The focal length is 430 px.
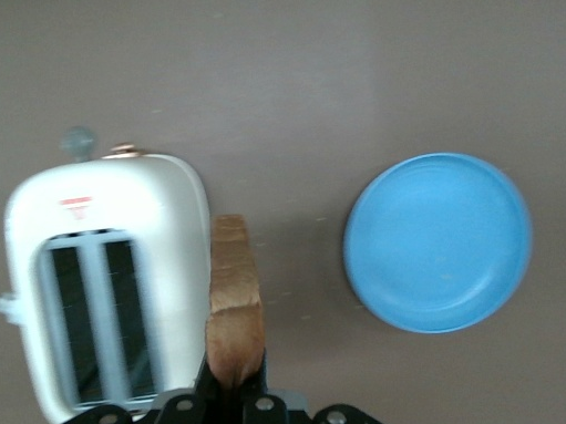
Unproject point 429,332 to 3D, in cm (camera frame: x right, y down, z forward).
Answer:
(16.3, 13.5, 48.9)

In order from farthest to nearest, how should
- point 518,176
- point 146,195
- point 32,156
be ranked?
point 518,176
point 32,156
point 146,195

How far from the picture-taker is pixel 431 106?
18.74 inches

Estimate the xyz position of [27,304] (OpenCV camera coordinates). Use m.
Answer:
(-0.195, 0.071, 0.316)

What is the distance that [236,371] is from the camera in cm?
13.6

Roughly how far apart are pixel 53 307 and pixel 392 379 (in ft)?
1.262

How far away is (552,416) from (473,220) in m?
0.268

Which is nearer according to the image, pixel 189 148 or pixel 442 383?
pixel 189 148

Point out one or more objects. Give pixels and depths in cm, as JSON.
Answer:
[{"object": "slice", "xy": [234, 308], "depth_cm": 14.6}, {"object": "toaster", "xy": [102, 299], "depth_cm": 32.4}]

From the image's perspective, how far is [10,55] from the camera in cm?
44.2

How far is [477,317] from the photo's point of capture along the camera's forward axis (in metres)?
0.488

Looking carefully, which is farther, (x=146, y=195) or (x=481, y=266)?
(x=481, y=266)

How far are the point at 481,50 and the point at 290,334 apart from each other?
380 mm

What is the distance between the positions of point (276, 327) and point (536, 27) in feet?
1.434

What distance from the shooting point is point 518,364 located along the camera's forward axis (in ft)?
1.717

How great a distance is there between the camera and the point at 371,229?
1.578ft

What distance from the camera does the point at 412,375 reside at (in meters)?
0.518

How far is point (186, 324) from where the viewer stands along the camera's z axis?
332 mm
